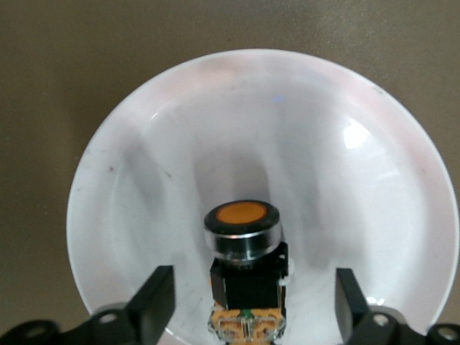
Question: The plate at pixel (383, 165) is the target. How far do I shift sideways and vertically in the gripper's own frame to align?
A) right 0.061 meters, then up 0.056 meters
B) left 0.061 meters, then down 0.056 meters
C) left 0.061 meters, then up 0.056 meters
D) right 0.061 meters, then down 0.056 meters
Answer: A) right 0.061 meters, then up 0.056 meters

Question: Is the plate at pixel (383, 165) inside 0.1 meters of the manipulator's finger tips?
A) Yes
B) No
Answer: A) Yes

